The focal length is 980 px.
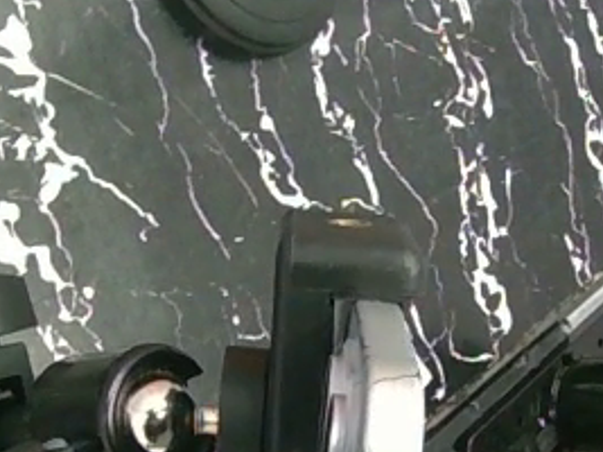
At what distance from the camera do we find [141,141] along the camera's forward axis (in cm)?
41.9

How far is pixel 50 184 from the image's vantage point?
0.39m

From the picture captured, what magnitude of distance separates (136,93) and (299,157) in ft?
0.29

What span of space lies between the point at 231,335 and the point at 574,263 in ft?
0.93

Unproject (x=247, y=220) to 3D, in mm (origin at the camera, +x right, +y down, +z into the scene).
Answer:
(-24, -1, 451)

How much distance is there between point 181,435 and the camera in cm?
20.8

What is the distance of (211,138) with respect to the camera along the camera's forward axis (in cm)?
44.4

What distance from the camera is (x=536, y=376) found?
57.0 centimetres

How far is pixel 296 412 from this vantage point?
157 mm

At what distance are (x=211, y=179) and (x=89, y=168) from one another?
0.06 m

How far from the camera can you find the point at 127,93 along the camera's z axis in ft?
1.37

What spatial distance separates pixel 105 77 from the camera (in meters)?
0.41

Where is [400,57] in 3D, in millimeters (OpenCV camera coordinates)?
(54, -88, 534)

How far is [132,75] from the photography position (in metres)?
0.42

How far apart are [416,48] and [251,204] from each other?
5.88 inches

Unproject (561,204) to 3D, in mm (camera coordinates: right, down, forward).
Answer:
(167, -13, 621)
